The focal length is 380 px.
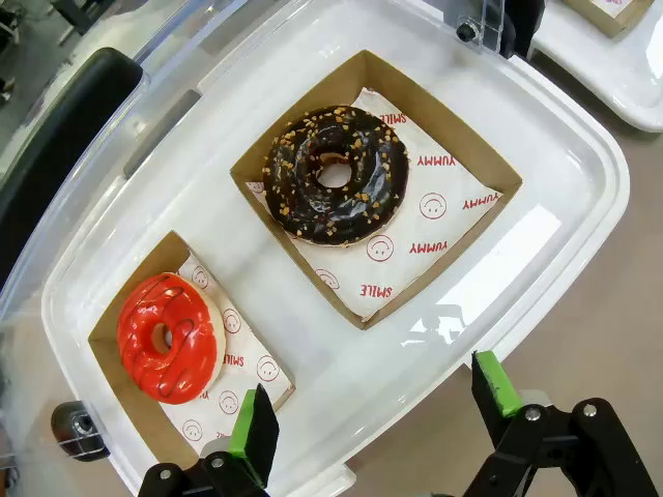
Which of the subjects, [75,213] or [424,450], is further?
[75,213]

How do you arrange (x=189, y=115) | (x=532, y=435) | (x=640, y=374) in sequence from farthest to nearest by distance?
1. (x=189, y=115)
2. (x=640, y=374)
3. (x=532, y=435)

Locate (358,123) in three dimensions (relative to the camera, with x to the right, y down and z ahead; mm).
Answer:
(18, -82, 227)

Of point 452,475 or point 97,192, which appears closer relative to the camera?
point 452,475

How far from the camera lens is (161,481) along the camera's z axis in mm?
79

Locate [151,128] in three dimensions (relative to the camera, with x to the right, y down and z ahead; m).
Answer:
(-0.155, -0.108, 0.288)

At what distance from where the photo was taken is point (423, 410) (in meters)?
0.230

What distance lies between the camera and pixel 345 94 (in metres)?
0.246

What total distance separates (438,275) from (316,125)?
12.2 cm

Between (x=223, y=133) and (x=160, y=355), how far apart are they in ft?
0.576

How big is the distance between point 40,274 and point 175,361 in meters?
0.214

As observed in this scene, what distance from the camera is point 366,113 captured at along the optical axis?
0.231 metres

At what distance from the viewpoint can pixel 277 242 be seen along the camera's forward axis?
25.6 centimetres

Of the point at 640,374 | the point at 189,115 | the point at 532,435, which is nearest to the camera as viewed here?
the point at 532,435

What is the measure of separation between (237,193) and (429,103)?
0.489ft

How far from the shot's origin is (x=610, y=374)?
0.201m

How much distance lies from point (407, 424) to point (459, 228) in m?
0.133

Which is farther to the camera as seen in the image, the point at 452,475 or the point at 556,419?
the point at 452,475

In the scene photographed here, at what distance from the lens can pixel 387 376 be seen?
0.747ft

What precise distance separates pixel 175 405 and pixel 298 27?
320 millimetres

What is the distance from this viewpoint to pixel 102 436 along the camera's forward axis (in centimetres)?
26.0

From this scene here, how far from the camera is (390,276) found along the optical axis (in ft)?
0.760

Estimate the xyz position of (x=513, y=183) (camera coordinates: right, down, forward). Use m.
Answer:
(0.113, -0.043, 0.211)
